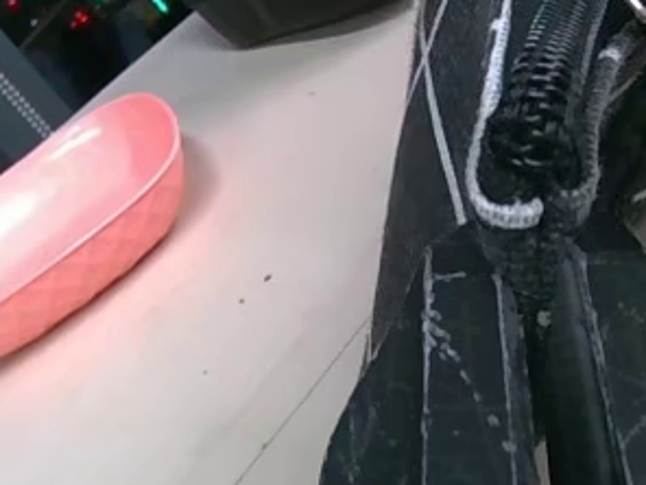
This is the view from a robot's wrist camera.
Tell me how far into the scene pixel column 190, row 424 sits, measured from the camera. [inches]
10.4

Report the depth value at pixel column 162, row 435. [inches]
10.6

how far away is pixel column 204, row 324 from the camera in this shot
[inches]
12.0

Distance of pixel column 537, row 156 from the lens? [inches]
2.9

